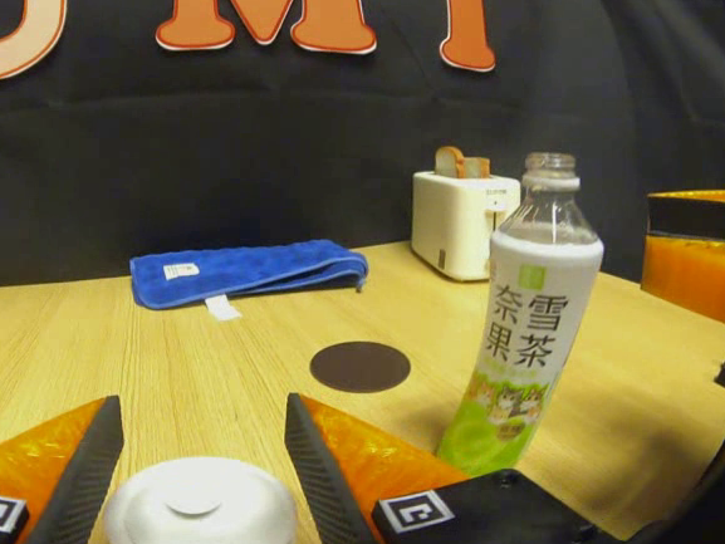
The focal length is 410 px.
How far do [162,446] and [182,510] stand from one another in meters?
0.145

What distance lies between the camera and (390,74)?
1.934ft

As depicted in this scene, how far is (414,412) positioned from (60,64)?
66.4cm

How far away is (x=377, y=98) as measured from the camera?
23.72 inches

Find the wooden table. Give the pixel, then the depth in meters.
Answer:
(24, 367), 0.299 meters

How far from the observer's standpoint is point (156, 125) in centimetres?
49.8

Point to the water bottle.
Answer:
(533, 329)

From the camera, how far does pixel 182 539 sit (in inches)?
4.62

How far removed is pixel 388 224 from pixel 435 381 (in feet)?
1.375

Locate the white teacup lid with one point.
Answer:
(200, 524)

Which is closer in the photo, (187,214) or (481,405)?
(481,405)

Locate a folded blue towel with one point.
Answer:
(248, 270)

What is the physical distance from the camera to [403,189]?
0.693m

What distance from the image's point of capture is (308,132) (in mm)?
600

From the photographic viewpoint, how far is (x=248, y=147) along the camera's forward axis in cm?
57.3

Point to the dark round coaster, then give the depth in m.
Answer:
(359, 366), 0.383 m

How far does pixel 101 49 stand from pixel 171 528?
2.102 feet

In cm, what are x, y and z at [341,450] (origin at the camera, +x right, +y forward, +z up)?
(-0.2, 11.2, -6.0)

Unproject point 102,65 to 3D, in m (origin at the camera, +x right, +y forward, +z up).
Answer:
(-0.349, 0.419, 0.347)

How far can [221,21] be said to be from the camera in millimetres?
467

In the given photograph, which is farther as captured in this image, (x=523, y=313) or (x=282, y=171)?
(x=282, y=171)

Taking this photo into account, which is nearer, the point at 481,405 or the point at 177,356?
the point at 481,405
